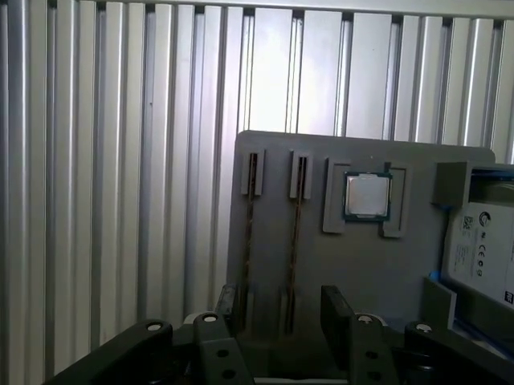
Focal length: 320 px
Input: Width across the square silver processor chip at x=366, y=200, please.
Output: 3.3 cm
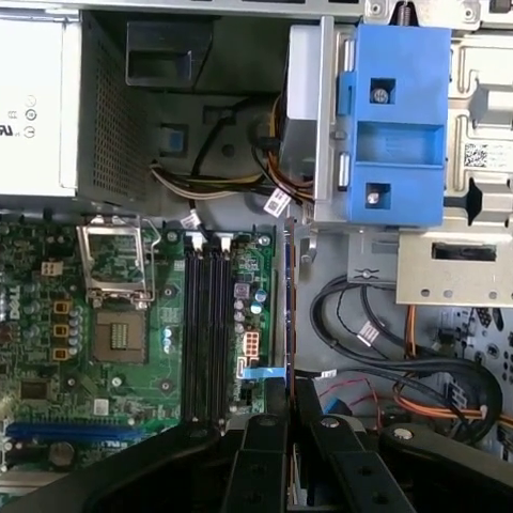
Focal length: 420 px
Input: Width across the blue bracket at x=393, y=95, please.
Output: 3.9 cm
